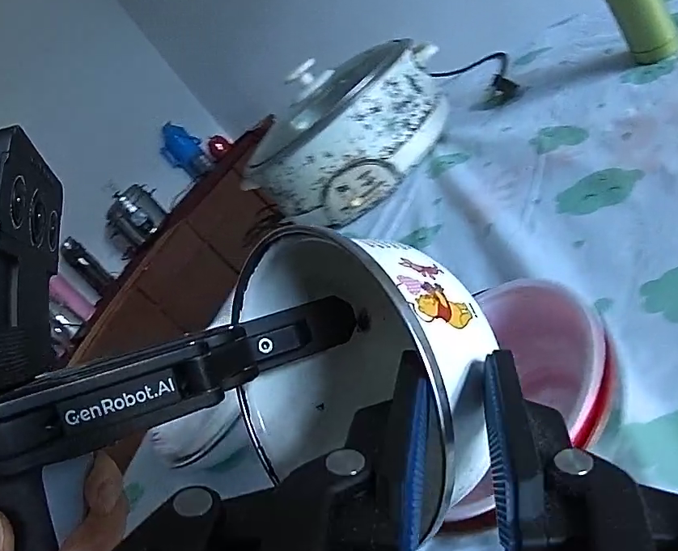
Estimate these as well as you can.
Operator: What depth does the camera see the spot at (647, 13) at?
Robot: The spot at (647, 13) sits 36.0 centimeters from the camera.
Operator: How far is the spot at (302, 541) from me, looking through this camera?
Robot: The scene depth at the spot at (302, 541) is 6.7 centimeters.
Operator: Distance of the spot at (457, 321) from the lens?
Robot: Judging by eye, the spot at (457, 321) is 12.8 centimeters from the camera.
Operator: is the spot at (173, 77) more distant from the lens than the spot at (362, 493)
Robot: yes
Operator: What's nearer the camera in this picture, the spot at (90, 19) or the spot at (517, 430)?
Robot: Between the spot at (90, 19) and the spot at (517, 430), the one more in the foreground is the spot at (517, 430).
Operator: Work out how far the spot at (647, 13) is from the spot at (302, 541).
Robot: The actual distance between the spot at (647, 13) and the spot at (302, 541) is close to 50.6 centimeters.
